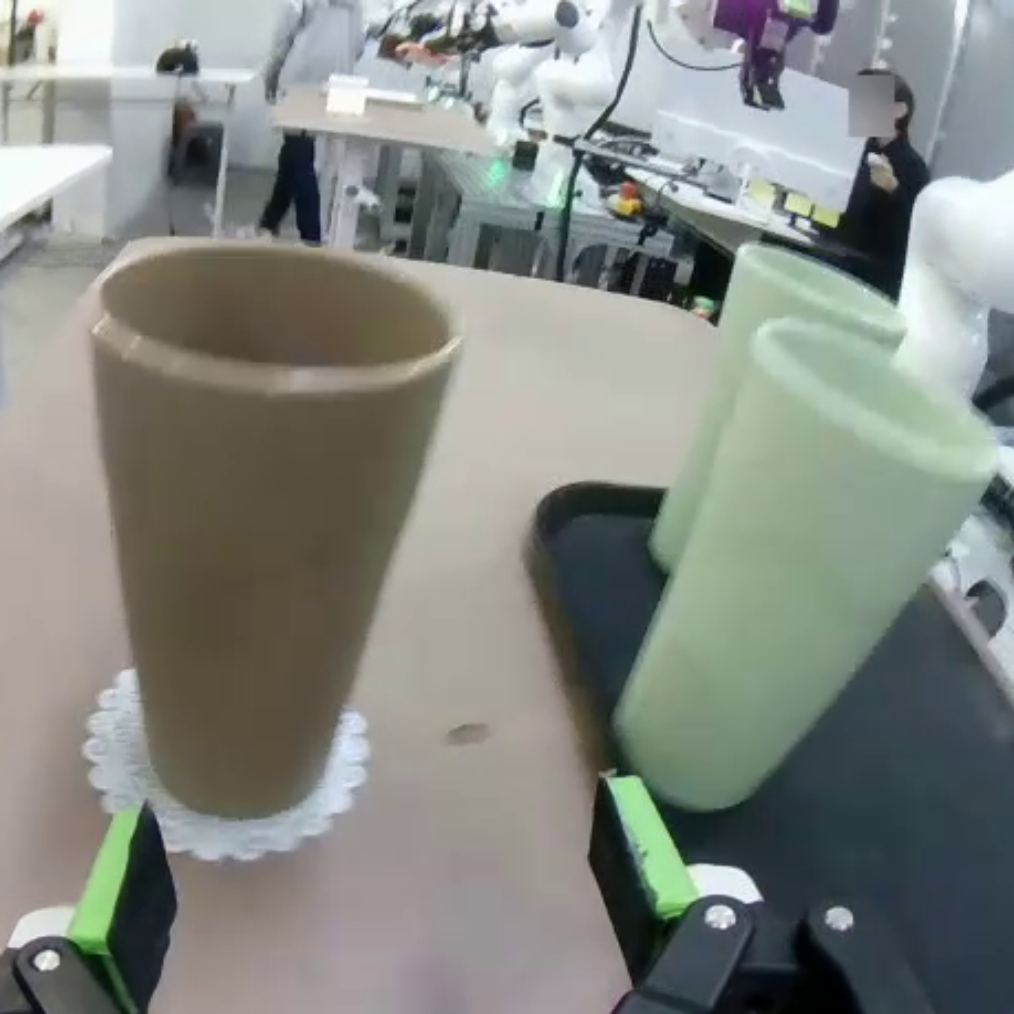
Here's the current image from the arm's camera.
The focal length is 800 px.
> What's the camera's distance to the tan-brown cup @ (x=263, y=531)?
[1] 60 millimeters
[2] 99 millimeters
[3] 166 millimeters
3
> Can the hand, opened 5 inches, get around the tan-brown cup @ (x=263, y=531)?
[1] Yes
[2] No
1
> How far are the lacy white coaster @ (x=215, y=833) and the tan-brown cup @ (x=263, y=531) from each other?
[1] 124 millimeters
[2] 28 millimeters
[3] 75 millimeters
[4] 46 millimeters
1
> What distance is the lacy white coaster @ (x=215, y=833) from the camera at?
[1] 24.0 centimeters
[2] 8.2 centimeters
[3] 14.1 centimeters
1
